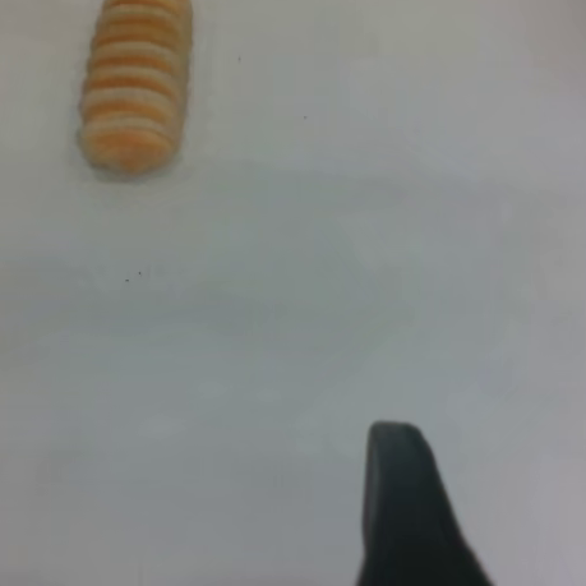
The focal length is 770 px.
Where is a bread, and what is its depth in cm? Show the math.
Position in the image: (134, 91)
Opposite edges: (88, 67), (187, 78)
Span in pixels = sqrt((187 - 88)^2 + (78 - 67)^2) = 100 px
True span ≈ 6.2 cm
Depth = focal length * true span / span in pixels = 770 * 6.2 / 100 = 47.7 cm
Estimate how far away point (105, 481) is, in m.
0.409
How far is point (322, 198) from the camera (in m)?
0.493
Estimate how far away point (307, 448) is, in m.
0.421
